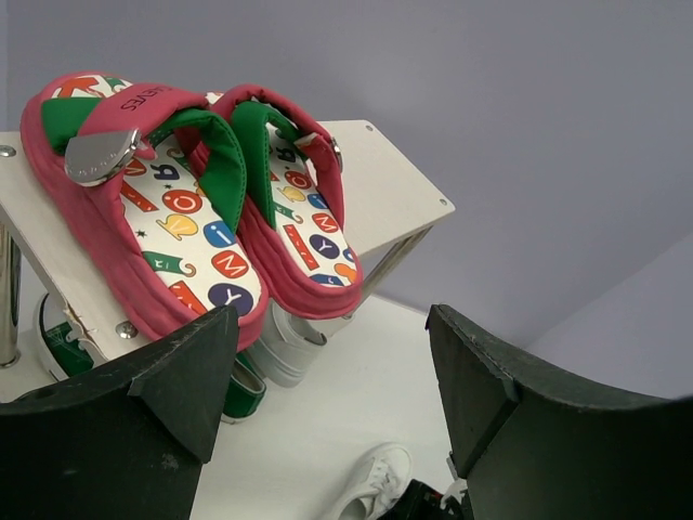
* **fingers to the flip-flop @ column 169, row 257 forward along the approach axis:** 7.5 cm
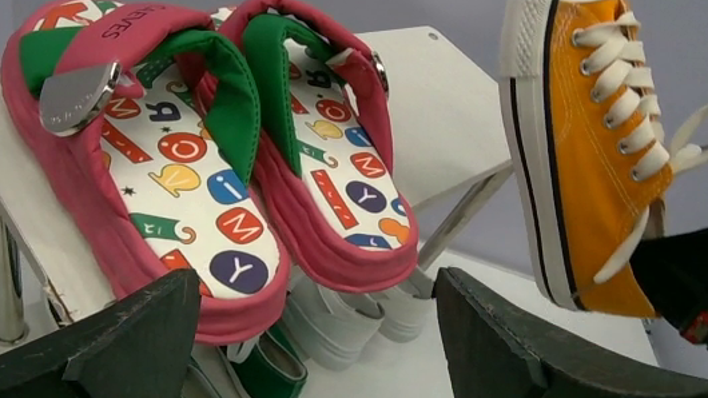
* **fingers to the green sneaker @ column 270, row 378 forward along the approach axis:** 11.3 cm
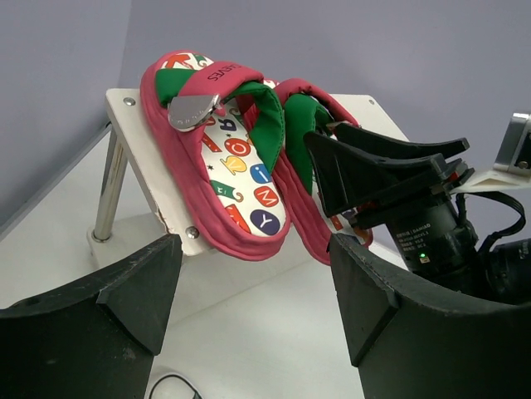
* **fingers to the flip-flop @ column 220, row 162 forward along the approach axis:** 12.3 cm
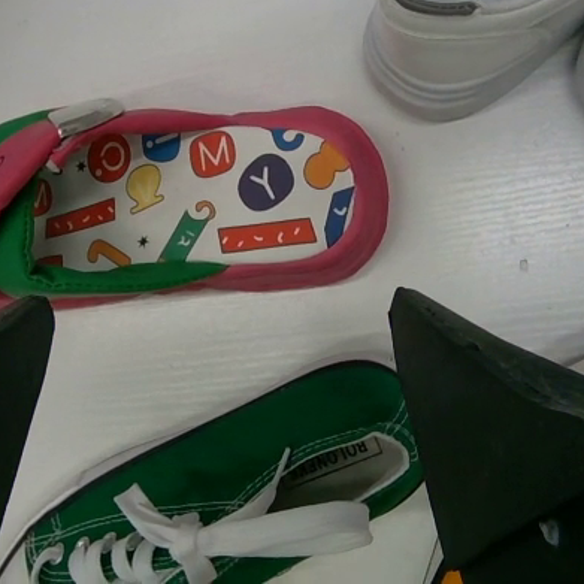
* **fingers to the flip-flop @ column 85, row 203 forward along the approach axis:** 12.3 cm
